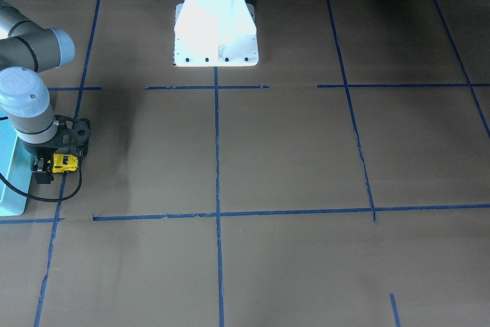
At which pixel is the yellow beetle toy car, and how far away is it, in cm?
(62, 163), 84.0 cm
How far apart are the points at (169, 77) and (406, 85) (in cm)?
73.5
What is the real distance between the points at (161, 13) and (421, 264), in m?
1.09
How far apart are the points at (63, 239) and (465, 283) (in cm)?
96.4
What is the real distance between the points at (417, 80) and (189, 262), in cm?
88.0
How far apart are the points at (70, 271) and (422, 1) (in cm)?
141.4
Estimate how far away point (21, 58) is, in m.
0.62
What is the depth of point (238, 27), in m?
1.06
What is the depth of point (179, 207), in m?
0.84
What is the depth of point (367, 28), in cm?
112.4
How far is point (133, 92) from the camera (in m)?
0.97
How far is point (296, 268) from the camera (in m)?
0.79
